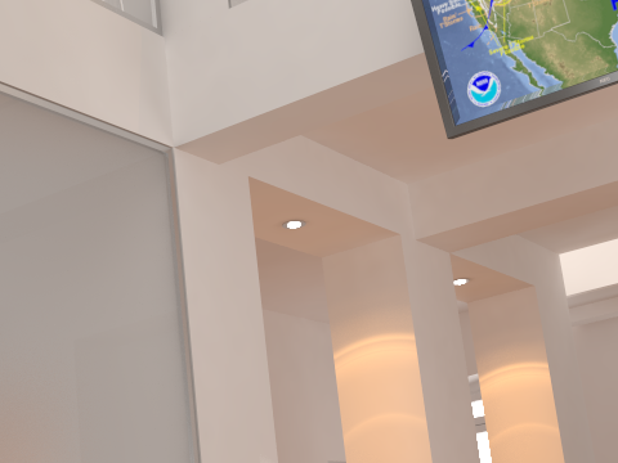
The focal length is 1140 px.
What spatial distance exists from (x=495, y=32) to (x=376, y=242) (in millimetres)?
3128

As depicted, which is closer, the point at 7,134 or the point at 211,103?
the point at 7,134

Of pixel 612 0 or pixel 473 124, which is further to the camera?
pixel 473 124

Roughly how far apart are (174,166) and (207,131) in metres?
0.25

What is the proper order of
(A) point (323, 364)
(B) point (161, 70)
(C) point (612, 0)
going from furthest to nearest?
(A) point (323, 364) → (B) point (161, 70) → (C) point (612, 0)

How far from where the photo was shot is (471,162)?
7523 mm

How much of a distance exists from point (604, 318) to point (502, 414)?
1759 millimetres

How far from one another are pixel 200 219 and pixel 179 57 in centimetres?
82

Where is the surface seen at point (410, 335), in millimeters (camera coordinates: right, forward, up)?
(653, 7328, -670)

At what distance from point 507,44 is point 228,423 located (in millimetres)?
2235

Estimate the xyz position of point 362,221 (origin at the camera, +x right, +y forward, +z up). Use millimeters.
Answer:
(337, 7172, 59)

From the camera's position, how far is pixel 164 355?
5252 millimetres

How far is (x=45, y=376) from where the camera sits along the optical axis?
4624 millimetres

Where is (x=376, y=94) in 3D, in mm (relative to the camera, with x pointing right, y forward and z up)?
(317, 5351, 638)

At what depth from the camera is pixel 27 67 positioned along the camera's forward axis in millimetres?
5000

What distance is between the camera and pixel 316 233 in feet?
23.9

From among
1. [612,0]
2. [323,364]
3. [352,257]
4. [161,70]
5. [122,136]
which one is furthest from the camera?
[323,364]

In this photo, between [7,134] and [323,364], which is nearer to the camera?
[7,134]

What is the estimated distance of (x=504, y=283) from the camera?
912 cm

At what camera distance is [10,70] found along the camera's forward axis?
4.91 m

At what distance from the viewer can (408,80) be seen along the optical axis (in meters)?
5.24

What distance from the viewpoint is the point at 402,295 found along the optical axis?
742cm

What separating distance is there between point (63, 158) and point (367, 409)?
10.2ft
